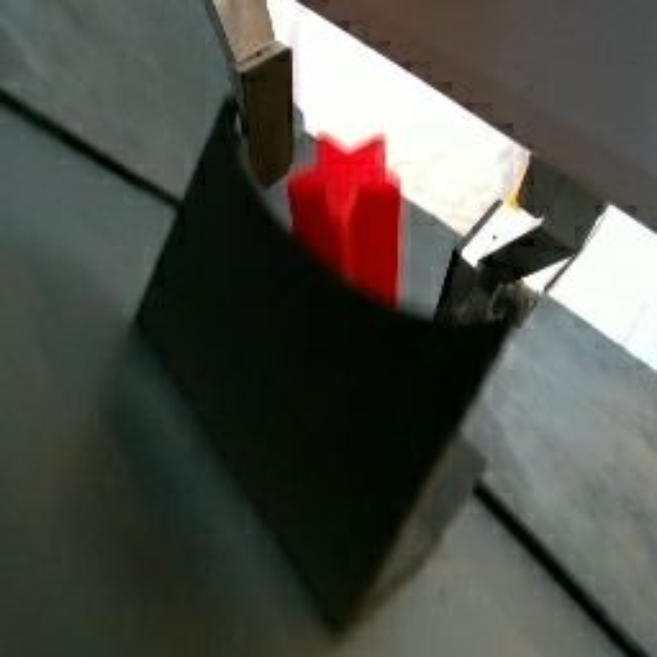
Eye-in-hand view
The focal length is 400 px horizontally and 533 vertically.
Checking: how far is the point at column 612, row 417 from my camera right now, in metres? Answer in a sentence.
Seen from the camera, the point at column 612, row 417 lies at a depth of 0.327 metres.
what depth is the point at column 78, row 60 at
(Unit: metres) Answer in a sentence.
The point at column 78, row 60 has a depth from the camera of 0.313 metres.
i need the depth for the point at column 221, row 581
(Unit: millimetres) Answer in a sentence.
The point at column 221, row 581 appears at a camera distance of 90 millimetres.
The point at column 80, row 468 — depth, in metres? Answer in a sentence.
Along the camera's viewing axis, the point at column 80, row 468 is 0.089 metres out.
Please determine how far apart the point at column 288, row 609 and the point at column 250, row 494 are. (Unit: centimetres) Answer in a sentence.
A string stretched from the point at column 288, row 609 to the point at column 250, row 494 would measure 3.1 centimetres.
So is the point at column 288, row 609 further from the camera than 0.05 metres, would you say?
yes
